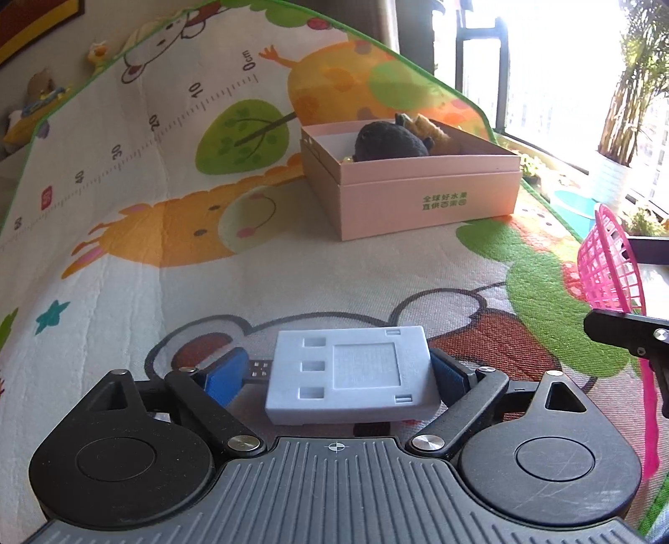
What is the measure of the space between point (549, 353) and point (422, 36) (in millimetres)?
1206

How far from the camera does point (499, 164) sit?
26.4 centimetres

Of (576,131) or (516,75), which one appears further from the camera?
(516,75)

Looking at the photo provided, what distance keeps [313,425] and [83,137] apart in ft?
2.381

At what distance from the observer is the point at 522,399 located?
0.079 meters

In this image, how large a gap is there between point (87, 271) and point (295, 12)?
0.570m

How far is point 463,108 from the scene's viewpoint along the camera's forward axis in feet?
1.583

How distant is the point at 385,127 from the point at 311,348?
10.34 inches

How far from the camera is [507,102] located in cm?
217.6

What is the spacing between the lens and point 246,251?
0.881 feet

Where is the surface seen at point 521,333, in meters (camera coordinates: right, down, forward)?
(0.121, 0.037, 0.174)

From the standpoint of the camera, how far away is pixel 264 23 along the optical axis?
1.425ft

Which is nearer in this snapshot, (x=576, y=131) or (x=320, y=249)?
(x=320, y=249)

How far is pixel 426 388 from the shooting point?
0.121m

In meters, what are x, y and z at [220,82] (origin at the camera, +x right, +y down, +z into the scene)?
(-0.198, -0.338, 0.444)

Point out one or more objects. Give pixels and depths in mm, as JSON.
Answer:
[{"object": "play mat", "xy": [125, 268], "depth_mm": 250}, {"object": "white block", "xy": [351, 372], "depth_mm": 130}, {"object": "pink box", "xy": [422, 196], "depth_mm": 256}]

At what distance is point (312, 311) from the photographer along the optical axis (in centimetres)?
20.5

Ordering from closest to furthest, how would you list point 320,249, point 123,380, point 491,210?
1. point 123,380
2. point 320,249
3. point 491,210
